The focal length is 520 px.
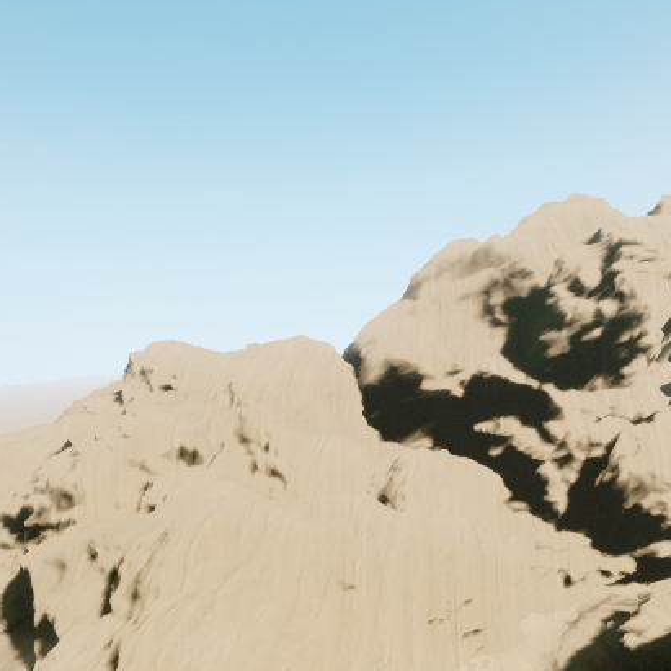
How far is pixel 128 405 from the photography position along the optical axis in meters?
62.1

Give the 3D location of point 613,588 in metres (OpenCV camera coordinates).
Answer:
(29.01, 26.71, 53.40)

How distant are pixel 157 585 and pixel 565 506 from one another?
43.2m

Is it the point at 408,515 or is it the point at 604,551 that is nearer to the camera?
the point at 408,515

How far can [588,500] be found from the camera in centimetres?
5506

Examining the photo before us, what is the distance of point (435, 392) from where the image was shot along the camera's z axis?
66587 mm

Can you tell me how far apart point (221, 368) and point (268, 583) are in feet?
112

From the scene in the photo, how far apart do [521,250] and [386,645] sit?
176 feet

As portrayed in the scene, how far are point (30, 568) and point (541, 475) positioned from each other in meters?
51.1

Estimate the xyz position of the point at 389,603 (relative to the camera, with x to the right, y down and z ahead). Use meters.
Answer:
(3.99, 20.04, 36.98)

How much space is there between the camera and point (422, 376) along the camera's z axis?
220 feet

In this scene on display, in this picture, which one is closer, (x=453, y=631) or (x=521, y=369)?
(x=453, y=631)

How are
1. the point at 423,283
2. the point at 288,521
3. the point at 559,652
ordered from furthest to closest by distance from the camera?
the point at 423,283 > the point at 559,652 > the point at 288,521

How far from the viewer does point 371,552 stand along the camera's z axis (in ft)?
131

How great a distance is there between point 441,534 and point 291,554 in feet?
51.0

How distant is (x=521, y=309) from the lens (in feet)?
224

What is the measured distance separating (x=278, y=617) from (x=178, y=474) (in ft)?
71.2

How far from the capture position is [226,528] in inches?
1450

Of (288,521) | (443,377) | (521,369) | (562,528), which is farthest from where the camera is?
(443,377)

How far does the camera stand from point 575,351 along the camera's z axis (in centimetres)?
6025

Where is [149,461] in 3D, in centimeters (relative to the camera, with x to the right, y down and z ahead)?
(-1857, 1263, 4984)

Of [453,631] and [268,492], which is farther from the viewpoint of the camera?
[268,492]

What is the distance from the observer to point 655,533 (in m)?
54.3
